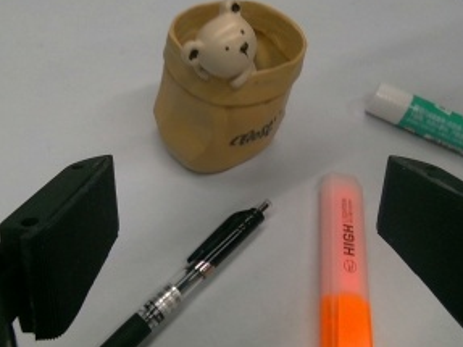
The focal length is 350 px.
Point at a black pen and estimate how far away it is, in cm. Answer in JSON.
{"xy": [239, 225], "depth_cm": 19.7}
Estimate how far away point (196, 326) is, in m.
0.17
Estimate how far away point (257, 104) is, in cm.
18.4
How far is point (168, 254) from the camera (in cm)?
19.1
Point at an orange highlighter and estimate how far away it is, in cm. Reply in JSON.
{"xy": [346, 305], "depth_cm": 17.3}
